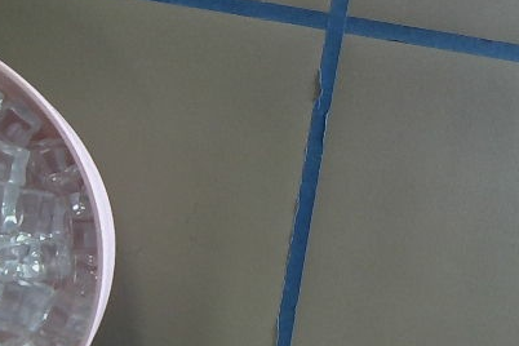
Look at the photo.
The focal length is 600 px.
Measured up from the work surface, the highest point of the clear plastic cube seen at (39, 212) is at 6 cm.
